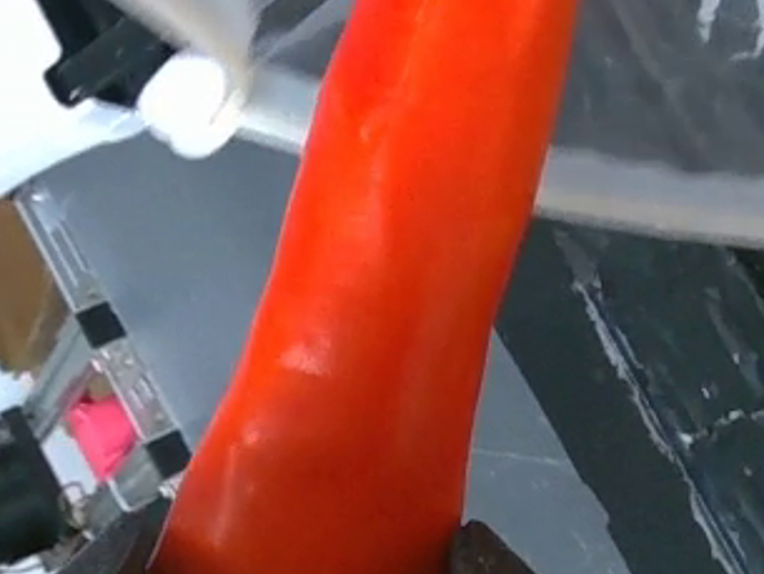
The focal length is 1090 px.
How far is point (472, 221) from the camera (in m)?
0.13
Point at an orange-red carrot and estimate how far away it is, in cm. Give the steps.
Location: (376, 409)
Edges: (241, 355), (476, 405)
Apparent span = sqrt((476 - 241)**2 + (405 - 355)**2) = 240 px
True span ~ 3.0 cm
Depth = focal length * true span / apparent span = 1090 * 3.0 / 240 = 13.6 cm
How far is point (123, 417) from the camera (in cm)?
87.2
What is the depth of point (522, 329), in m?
0.44
